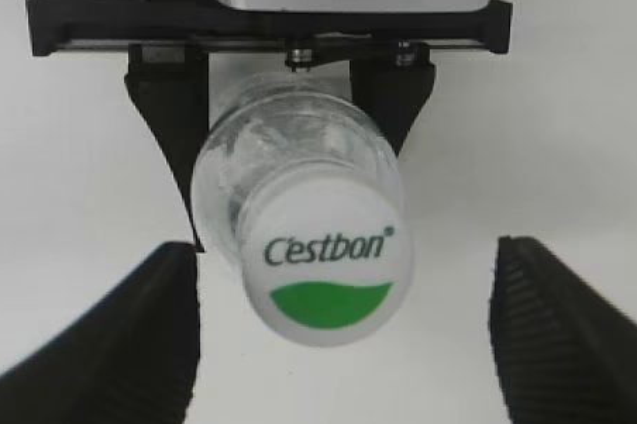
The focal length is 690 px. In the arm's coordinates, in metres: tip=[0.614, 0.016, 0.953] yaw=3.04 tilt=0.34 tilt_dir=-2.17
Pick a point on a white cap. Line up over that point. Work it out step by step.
White cap: at (330, 265)
Where the gripper would land: (338, 271)
Error right in the picture ≈ -0.001 m
Error up in the picture ≈ 0.001 m
Picture right, in the arm's axes = (cos(yaw), sin(yaw)) = (cos(3.04), sin(3.04)) = (-0.995, 0.101)
Picture up, in the arm's axes = (-sin(yaw), cos(yaw)) = (-0.101, -0.995)
Move = error right × picture right + error up × picture up = -0.001 × (-0.995, 0.101) + 0.001 × (-0.101, -0.995) = (0.001, -0.001) m
Target = tip + move = (0.614, 0.016) + (0.001, -0.001) = (0.615, 0.015) m
Distance to move = √(0.001² + (-0.001)²) = 0.001 m
Lined up before the move (within 0.02 m)? 0.001 < 0.02, so yes
